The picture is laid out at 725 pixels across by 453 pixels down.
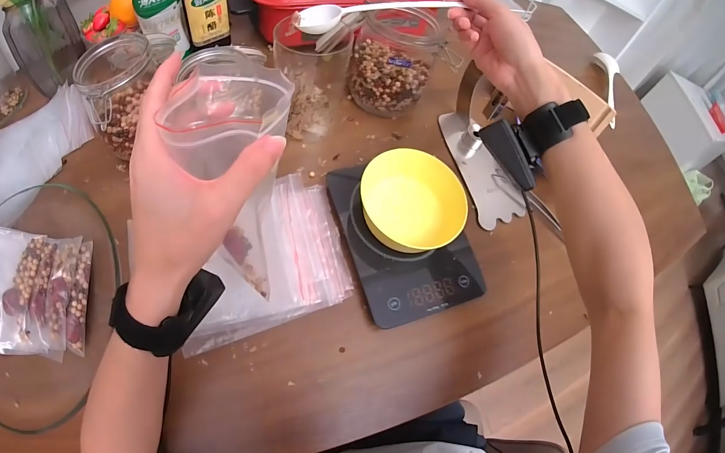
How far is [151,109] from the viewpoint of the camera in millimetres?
173

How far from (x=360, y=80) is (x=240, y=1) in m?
0.270

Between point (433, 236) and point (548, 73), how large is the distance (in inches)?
8.57

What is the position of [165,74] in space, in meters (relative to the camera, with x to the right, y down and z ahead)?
(-0.122, -0.102, 0.185)

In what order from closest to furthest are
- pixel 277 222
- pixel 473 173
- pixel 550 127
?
pixel 550 127 → pixel 277 222 → pixel 473 173

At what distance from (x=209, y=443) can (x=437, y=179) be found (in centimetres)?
37.3

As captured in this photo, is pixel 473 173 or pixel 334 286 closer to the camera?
pixel 334 286

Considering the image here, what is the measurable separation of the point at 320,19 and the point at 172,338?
0.327 meters

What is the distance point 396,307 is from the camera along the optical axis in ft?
1.203

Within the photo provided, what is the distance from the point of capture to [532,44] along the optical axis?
0.263 m

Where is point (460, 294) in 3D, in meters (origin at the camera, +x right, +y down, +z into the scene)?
(0.114, 0.076, 0.392)

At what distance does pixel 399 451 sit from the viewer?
0.405m

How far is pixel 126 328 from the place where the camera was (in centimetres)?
18.4

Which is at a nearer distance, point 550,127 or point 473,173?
point 550,127

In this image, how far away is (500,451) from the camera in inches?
20.27

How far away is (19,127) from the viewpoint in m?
0.350

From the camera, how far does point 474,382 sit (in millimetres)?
370

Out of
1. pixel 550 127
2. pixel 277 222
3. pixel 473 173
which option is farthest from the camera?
pixel 473 173

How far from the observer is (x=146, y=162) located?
0.171 m

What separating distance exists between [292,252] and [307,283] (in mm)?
35

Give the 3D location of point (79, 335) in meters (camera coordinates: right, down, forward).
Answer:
(-0.296, 0.109, 0.268)

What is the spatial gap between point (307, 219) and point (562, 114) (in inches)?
11.10

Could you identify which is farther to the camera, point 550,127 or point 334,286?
point 334,286
